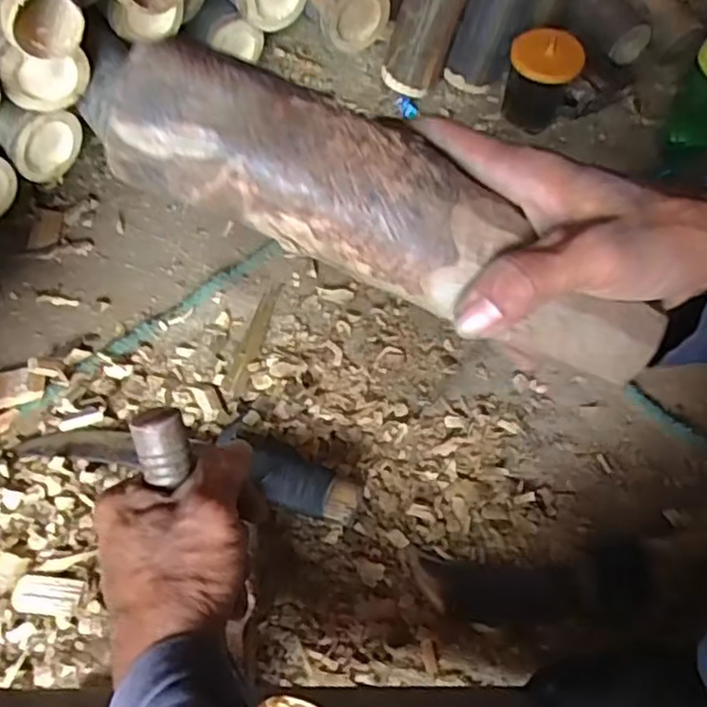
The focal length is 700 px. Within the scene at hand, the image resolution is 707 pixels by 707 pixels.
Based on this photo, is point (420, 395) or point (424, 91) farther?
point (424, 91)

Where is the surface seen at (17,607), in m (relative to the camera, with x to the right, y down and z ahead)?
(-0.253, 0.191, 0.528)

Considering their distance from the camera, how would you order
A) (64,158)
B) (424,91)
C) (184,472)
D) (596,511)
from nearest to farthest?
(184,472)
(596,511)
(64,158)
(424,91)

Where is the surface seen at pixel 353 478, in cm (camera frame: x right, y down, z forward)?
(0.0, 10.4, 58.5)

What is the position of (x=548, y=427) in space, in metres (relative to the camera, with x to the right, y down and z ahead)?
(0.174, 0.066, 0.628)

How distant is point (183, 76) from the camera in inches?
10.67

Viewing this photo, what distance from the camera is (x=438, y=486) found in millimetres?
596

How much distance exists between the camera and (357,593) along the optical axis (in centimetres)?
55.0

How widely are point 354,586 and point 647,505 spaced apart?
0.259 metres

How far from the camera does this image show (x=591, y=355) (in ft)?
1.031

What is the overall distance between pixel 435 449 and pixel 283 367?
15.7 cm

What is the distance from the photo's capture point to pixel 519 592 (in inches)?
21.75

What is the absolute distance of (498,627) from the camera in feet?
1.773

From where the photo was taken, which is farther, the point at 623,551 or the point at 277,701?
the point at 623,551

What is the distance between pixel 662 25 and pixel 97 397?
2.522ft

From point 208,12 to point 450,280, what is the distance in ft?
2.029

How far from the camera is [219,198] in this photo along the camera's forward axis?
28.8cm

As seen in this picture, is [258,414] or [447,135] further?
[258,414]

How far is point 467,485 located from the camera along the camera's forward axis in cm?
59.6

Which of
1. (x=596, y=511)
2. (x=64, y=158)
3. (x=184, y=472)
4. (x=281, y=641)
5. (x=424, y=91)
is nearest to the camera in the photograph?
(x=184, y=472)

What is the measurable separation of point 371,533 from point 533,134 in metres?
0.515

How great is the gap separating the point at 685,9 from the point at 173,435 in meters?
0.826

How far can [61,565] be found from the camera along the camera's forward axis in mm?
548
